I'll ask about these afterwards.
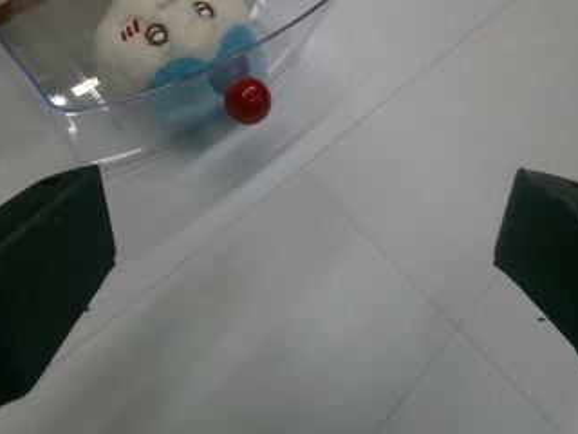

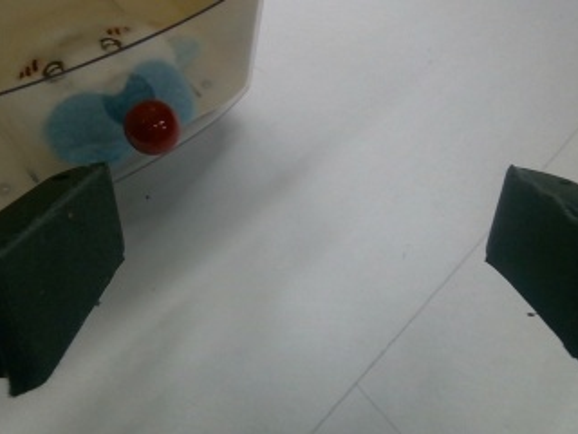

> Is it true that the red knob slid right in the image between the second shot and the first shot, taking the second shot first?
yes
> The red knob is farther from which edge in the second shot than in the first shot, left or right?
right
